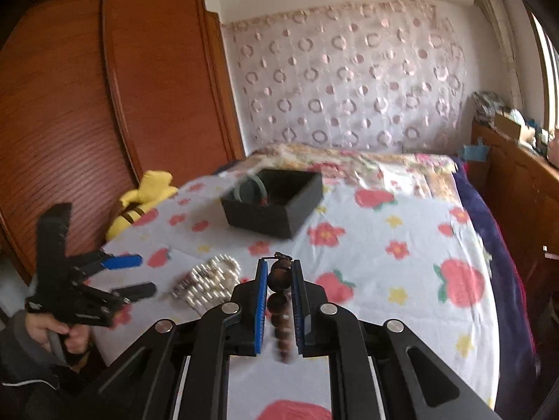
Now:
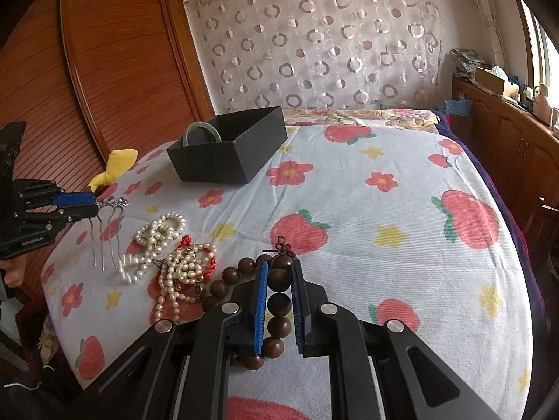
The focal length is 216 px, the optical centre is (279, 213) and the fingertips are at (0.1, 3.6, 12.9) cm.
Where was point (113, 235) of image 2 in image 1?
[164, 265]
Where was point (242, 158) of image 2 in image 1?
[290, 221]
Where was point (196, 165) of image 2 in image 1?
[248, 218]
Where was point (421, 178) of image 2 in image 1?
[429, 247]
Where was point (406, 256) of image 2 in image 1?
[408, 311]
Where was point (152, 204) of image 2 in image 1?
[202, 243]
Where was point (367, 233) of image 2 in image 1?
[382, 292]
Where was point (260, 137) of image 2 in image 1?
[306, 202]
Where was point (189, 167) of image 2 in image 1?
[240, 218]
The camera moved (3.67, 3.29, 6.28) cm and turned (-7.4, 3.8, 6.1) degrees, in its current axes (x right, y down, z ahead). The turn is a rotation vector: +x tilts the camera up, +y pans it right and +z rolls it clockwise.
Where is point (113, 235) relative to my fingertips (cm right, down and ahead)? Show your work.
In image 1: (164, 265)
Lens distortion: too large to triangulate
Estimated depth ≈ 23.9 cm
Right of the camera ≈ -23.4 cm
Down from the camera ≈ 3.1 cm
Offset = (right, down, depth) - fingertips = (-23.4, 3.1, 23.9) - (0.1, 3.6, 12.9) = (-23.5, -0.5, 11.0) cm
Between the fingers? no
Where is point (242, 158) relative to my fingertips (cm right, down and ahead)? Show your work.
In image 1: (290, 221)
Lens distortion: small
Corrected for the turn = (290, 221) rotated by (7.4, -3.8, -6.1) degrees = (275, 193)
Disparity in y = 193 - 158 = 35 px
Pixels from centre = 193 - 213 = -20 px
Depth = (focal length × move down - pixels from centre × move ahead) / disparity = (216 × 3.29 - (-20) × 6.28) / 35 = (710.64 - (-125.6)) / 35 = 836.24 / 35 = 23.9 cm
Right of the camera ≈ -4.2 cm
Down from the camera ≈ -6.2 cm
Offset = (right, down, depth) - fingertips = (-4.2, -6.2, 23.9) - (0.1, 3.6, 12.9) = (-4.3, -9.8, 11.0) cm
Between the fingers? no
